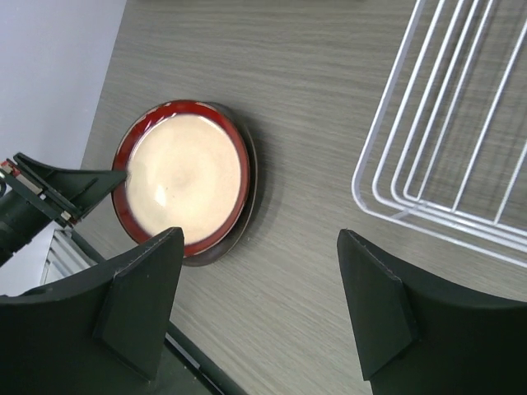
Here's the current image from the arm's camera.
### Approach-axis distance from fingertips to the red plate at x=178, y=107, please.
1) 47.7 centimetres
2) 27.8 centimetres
2

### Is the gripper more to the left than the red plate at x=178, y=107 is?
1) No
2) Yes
1

